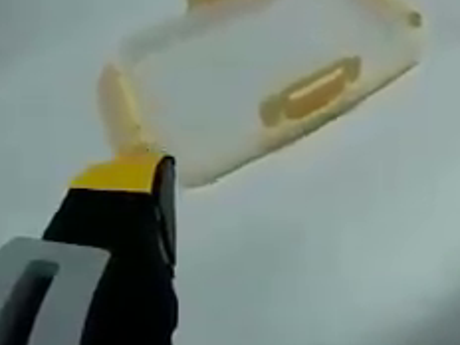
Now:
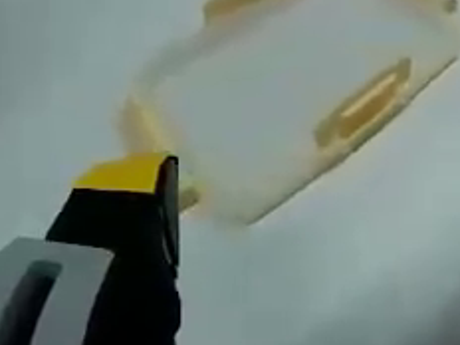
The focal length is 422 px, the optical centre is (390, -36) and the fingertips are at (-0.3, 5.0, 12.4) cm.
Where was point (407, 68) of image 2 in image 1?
[356, 66]
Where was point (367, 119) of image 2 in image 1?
[317, 107]
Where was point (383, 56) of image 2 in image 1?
[334, 53]
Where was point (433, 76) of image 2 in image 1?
[386, 79]
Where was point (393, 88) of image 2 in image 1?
[341, 82]
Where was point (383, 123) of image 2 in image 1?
[332, 114]
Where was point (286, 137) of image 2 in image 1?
[241, 117]
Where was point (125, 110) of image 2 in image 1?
[105, 73]
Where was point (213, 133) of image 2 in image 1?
[180, 105]
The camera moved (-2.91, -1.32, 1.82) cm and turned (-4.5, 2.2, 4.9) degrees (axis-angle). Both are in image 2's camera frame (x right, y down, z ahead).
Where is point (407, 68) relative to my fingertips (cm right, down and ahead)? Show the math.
Same point in image 1: (356, 66)
Lens distortion: small
Without the rotation = (356, 66) rotated by (4.5, -2.2, -4.9) degrees = (348, 35)
Parallax in x = 348 - 407 = -59 px
Pixels from centre = 348 - 390 = -42 px
Depth = (focal length * move right - pixels from centre * move ahead) / parallax = (422 * (-2.91) - (-42) * 1.82) / (-59) = (-1228.02 - (-76.44)) / (-59) = -1151.58 / (-59) = 19.5 cm
Right of the camera = (x - centre x) * depth / focal length = (407 - 390) * 19.5 / 422 = 0.8 cm
Down from the camera = (y - centre y) * depth / focal length = (68 - (-36)) * 19.5 / 422 = 4.8 cm
From the fingertips = (right, down, depth) - fingertips = (0.8, 4.8, 19.5) - (-0.3, 5.0, 12.4) = (1.1, -0.2, 7.1) cm
Is that point where the fingertips would close? no
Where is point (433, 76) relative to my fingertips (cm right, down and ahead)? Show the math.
Same point in image 1: (386, 79)
Lens distortion: small
Without the rotation = (386, 79) rotated by (4.5, -2.2, -4.9) degrees = (378, 45)
Parallax in x = 378 - 433 = -55 px
Pixels from centre = 378 - 390 = -12 px
Depth = (focal length * move right - pixels from centre * move ahead) / parallax = (422 * (-2.91) - (-12) * 1.82) / (-55) = (-1228.02 - (-21.84)) / (-55) = -1206.18 / (-55) = 21.9 cm
Right of the camera ≈ 2.3 cm
Down from the camera ≈ 6.0 cm
From the fingertips = (right, down, depth) - fingertips = (2.3, 6.0, 21.9) - (-0.3, 5.0, 12.4) = (2.6, 1.0, 9.5) cm
Is that point where the fingertips would close? no
